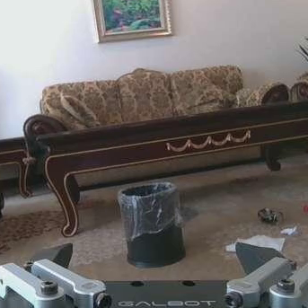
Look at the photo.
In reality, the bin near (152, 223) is 0.21 m wide.
